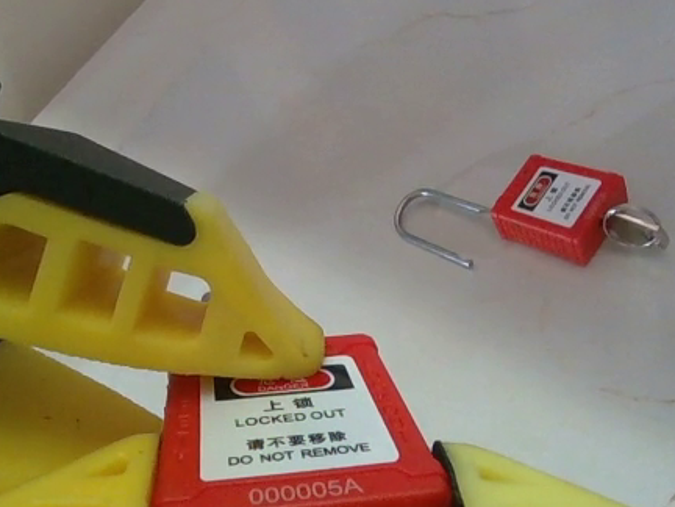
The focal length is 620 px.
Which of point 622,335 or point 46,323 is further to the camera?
point 622,335

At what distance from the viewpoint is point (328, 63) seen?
45.4 centimetres

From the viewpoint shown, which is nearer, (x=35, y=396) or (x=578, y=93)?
(x=35, y=396)

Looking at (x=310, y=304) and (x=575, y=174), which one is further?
(x=310, y=304)

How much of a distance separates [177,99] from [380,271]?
0.964ft

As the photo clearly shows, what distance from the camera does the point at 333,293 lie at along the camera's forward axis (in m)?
0.330

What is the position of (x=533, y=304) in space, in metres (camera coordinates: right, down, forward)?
(0.087, 0.023, 0.278)

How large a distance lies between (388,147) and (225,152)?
0.445 feet

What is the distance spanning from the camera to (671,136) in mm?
296

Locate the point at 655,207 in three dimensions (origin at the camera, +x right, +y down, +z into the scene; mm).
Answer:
(140, -20, 280)

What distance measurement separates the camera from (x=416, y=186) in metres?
0.348

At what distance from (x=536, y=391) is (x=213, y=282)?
0.655 ft

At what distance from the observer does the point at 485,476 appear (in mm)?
81

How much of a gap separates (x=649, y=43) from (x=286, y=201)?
219 millimetres

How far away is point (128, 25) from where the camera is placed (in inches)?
26.23

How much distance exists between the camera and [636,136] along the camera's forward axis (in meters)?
0.304

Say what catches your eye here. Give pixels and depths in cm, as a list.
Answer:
- red padlock [299,453]: 8.3 cm
- silvery key [638,224]: 25.8 cm
- white label [299,420]: 8.9 cm

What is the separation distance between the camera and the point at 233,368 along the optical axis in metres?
0.097
